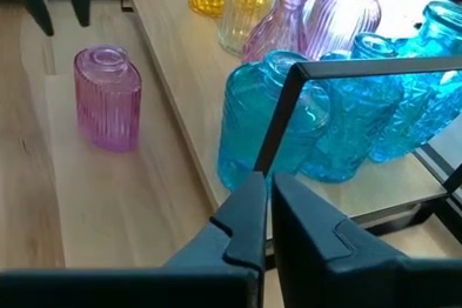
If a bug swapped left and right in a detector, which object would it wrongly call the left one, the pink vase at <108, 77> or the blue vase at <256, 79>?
The blue vase.

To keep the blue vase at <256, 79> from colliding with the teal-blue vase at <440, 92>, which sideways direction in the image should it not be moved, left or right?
Right.

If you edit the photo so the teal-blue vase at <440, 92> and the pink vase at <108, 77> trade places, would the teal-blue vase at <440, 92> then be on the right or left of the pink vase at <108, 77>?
Left.

